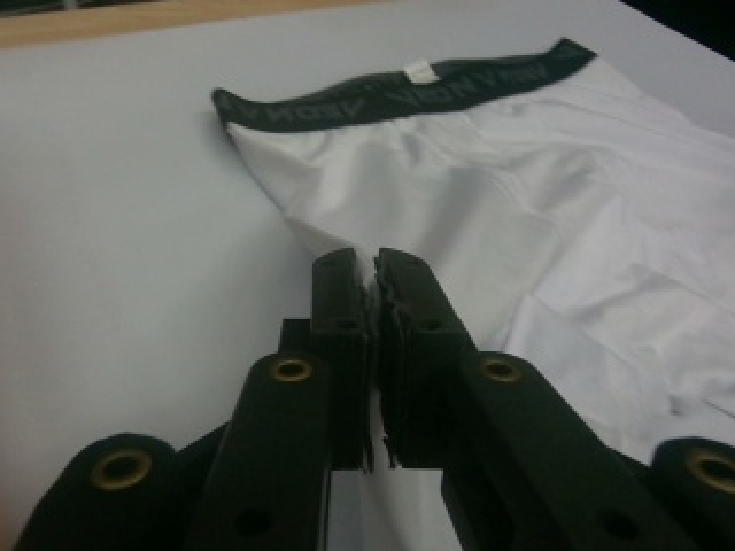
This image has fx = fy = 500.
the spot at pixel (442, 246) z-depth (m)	0.271
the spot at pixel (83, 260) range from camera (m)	0.225
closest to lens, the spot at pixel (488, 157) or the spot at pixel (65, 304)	spot at pixel (65, 304)
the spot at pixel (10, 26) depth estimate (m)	0.381
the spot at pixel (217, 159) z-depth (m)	0.287
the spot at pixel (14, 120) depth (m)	0.279
